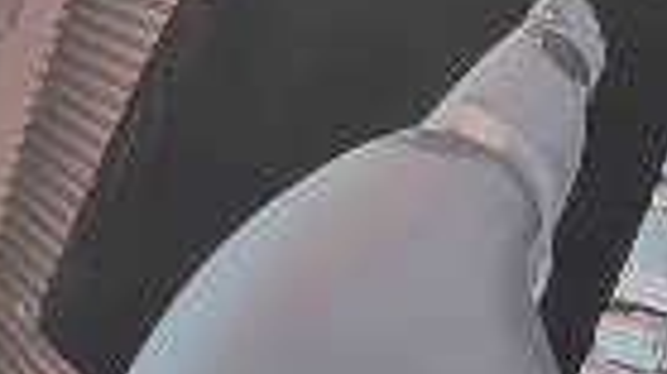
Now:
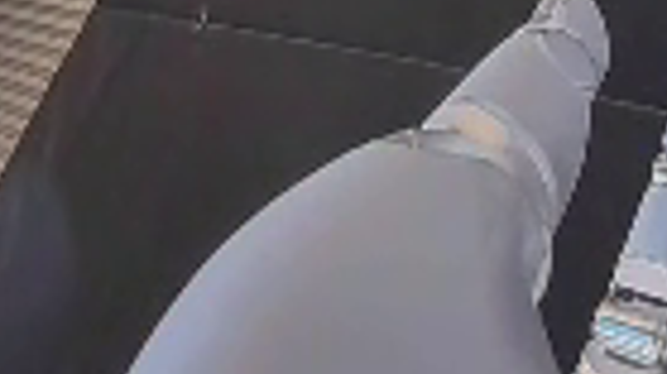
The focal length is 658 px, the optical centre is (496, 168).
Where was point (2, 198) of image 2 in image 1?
[145, 91]
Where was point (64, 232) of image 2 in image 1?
[205, 122]
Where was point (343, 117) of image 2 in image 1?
[483, 3]
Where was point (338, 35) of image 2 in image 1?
out of view
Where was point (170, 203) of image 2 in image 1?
[309, 91]
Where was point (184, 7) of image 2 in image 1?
out of view
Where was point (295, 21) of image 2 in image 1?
out of view
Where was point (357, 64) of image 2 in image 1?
out of view
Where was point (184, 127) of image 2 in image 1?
[323, 15]
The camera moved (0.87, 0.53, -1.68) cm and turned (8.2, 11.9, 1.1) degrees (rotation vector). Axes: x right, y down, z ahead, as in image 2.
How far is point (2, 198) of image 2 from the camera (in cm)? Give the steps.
Match in image 1: (145, 91)
Lens distortion: too large to triangulate
Depth ≈ 95.4 cm
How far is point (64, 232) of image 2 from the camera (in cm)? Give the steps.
Match in image 1: (205, 122)
Lens distortion: too large to triangulate
Depth ≈ 89.0 cm
